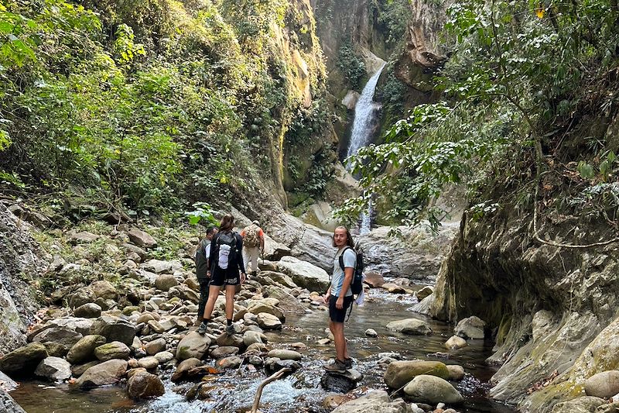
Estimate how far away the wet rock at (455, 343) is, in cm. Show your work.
Opposite edges: (444, 346), (464, 339)
True size ≈ 36.0 cm
Size in pixels = √((464 - 444)² + (346 - 339)²) = 21 px
Focal length ≈ 430 px
Distance from the camera = focal length · true size / size in pixels = 430 · 36.0 / 21 = 737.1 cm
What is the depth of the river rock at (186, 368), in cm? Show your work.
Opposite edges: (171, 379), (200, 360)
True size ≈ 41.7 cm
Size in pixels = √((200 - 171)² + (379 - 360)²) = 35 px
Distance from the camera = focal length · true size / size in pixels = 430 · 41.7 / 35 = 512.3 cm
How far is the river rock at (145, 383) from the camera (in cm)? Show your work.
Opposite edges: (126, 387), (164, 387)
True size ≈ 40.2 cm
Size in pixels = 164 - 126 = 38 px
Distance from the camera = focal length · true size / size in pixels = 430 · 40.2 / 38 = 454.9 cm
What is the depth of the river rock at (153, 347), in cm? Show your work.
Opposite edges: (145, 351), (166, 341)
True size ≈ 29.8 cm
Size in pixels = √((166 - 145)² + (351 - 341)²) = 23 px
Distance from the camera = focal length · true size / size in pixels = 430 · 29.8 / 23 = 557.1 cm
